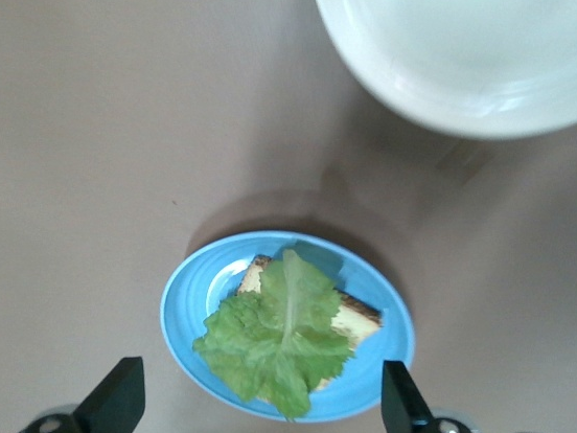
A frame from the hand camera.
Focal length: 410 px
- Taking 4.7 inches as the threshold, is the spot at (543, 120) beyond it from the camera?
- yes
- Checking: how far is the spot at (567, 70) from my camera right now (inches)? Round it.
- The depth is 8 inches.
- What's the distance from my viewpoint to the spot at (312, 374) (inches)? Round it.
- I'd say 12 inches.
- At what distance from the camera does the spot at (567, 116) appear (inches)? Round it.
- The spot at (567, 116) sits about 8 inches away.
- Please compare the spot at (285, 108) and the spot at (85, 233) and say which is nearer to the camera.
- I'd say the spot at (285, 108).
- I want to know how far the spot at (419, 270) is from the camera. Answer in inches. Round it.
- The camera is 12 inches from the spot at (419, 270).
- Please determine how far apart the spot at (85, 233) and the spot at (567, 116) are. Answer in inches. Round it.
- Roughly 13 inches in a straight line.
